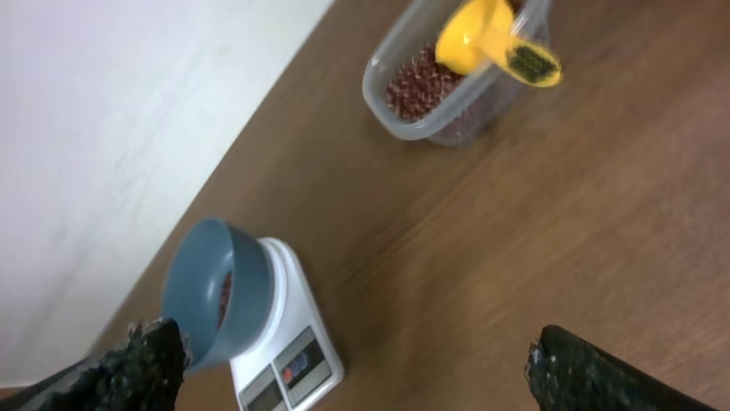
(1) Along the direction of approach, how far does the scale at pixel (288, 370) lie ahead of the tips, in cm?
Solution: 21.0 cm
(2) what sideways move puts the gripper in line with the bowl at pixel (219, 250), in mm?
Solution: 184 mm left
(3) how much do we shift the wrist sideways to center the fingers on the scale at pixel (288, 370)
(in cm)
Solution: 7.9 cm left
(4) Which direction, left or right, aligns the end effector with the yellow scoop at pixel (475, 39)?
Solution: right
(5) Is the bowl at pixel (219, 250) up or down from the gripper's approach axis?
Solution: down
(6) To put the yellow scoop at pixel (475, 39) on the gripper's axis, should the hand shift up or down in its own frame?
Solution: up
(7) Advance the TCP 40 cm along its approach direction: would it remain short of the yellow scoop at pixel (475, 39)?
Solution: no
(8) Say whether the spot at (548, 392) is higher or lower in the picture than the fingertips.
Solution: lower
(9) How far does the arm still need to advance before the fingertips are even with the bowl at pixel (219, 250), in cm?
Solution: 33.3 cm
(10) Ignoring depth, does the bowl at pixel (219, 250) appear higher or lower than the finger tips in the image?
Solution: higher
